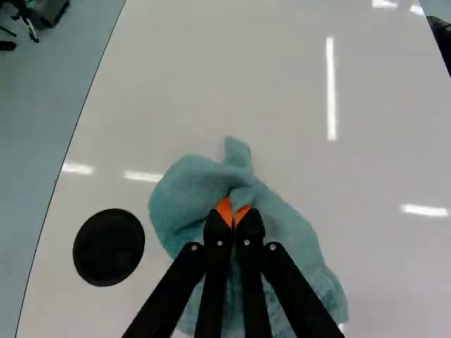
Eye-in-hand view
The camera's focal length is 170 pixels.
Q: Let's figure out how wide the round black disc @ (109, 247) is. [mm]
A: 90 mm
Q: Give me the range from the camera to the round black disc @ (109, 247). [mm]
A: 202 mm
